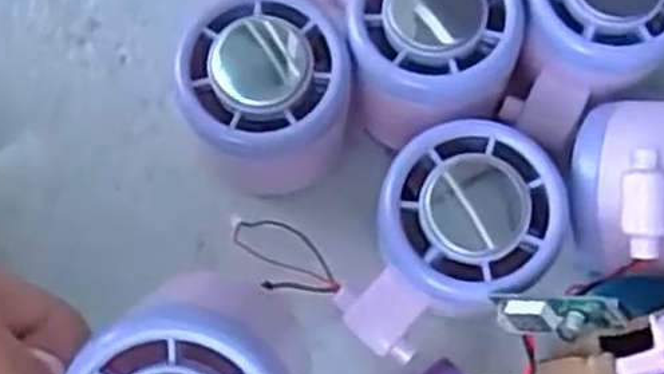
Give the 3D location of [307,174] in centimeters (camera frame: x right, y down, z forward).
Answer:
(-0.9, -0.4, 33.5)

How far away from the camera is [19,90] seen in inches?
13.95

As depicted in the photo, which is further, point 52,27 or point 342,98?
point 52,27

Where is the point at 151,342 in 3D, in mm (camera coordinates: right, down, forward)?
(-40, 34, 211)

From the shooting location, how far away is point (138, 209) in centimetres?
33.8

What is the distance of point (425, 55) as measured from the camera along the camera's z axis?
299 millimetres

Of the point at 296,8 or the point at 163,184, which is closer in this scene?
the point at 296,8

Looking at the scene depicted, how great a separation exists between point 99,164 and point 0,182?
3.7 centimetres

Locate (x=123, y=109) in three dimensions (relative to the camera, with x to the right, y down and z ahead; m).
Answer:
(-0.077, -0.029, 0.352)

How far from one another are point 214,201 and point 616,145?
13.8 cm

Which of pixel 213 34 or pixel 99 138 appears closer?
pixel 213 34

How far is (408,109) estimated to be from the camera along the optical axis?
30.4 cm

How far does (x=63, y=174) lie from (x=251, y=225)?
0.070 metres

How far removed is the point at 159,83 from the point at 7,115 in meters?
0.057

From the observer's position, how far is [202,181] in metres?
0.343

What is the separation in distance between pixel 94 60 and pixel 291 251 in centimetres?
10.7

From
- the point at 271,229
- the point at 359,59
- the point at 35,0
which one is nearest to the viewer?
the point at 359,59

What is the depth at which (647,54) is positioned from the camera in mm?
302

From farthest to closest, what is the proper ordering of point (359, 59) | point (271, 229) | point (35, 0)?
point (35, 0)
point (271, 229)
point (359, 59)

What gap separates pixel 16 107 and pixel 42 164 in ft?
0.084

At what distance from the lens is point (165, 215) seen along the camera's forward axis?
0.338 m

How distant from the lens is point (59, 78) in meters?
0.357

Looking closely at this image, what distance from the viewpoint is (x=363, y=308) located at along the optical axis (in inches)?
11.89
